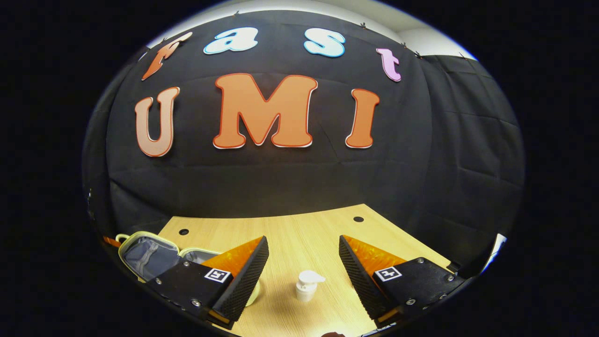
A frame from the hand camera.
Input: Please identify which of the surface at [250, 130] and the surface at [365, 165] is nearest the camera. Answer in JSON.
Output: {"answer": "surface at [250, 130]"}
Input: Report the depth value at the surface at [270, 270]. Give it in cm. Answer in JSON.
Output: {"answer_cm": 37}
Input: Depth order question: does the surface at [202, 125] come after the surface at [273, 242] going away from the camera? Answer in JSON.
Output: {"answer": false}
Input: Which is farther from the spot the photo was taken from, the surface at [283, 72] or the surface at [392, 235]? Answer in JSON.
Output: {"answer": "surface at [392, 235]"}
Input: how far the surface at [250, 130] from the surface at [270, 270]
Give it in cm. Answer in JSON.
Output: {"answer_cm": 54}
